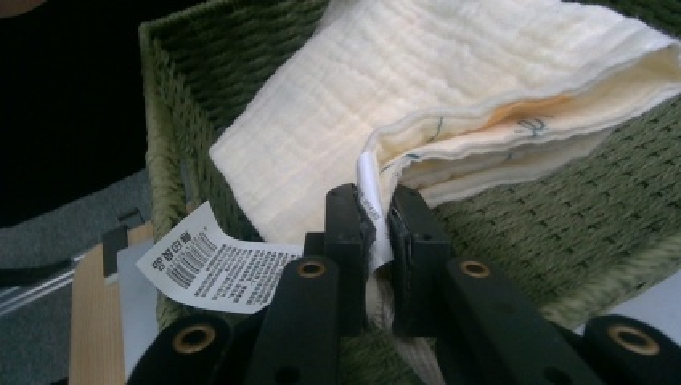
what is distance of point (379,270) to the camera Answer: Around 86 mm
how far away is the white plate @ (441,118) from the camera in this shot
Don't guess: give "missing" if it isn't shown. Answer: missing
Tell me how far into the scene the folded towel @ (418,82) sits, measured from the camera. Don't guess: give "missing" if it isn't shown. Answer: Around 149 mm
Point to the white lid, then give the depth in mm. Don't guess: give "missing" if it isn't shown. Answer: missing
